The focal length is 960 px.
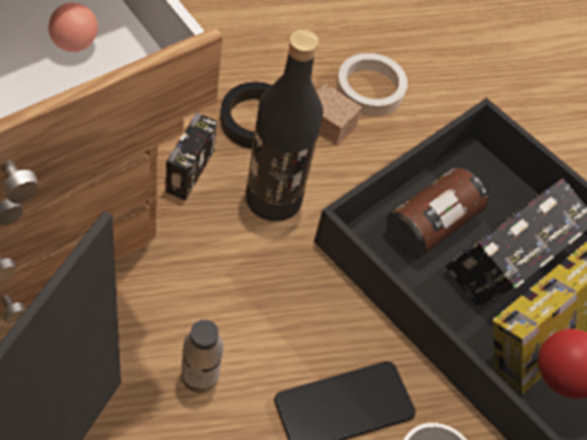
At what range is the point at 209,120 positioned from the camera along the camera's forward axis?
4.028 feet

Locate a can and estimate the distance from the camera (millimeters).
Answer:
(436,212), 1197 millimeters

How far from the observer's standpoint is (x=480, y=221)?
50.30 inches

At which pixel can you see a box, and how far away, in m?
(554, 311), 1.099 m

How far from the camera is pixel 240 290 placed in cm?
118.0

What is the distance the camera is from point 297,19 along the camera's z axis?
1.44 m

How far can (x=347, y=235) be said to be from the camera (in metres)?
1.15

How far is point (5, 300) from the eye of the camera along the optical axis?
3.499 ft

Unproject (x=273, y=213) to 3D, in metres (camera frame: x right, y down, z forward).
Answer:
(-0.026, -0.008, 1.224)

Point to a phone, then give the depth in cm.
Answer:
(343,406), 110.9 cm

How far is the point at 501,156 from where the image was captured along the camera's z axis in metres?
1.33

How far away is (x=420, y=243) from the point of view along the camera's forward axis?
1.19 metres

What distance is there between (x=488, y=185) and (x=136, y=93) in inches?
27.41

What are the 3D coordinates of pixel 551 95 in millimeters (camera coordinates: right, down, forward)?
(373, -182, 1418)
